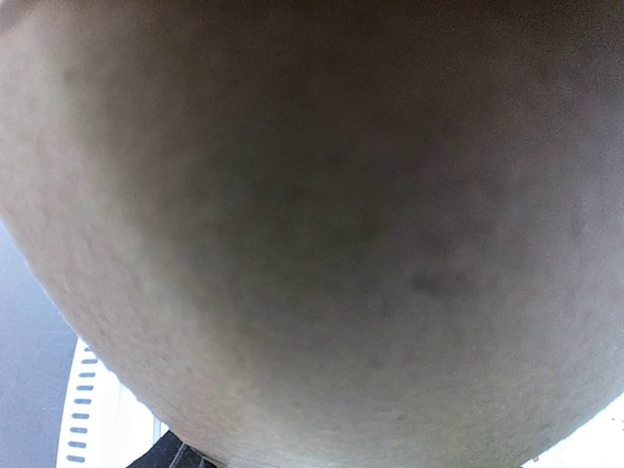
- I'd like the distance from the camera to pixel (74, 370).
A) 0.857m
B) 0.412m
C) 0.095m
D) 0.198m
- D
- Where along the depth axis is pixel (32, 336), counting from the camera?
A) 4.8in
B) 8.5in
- B
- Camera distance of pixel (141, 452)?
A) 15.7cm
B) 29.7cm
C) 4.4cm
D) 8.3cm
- A
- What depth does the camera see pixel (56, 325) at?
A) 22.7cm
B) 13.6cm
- A
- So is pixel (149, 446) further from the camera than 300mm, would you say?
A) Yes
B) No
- B
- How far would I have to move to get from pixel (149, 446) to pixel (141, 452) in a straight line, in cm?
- 0.8cm.
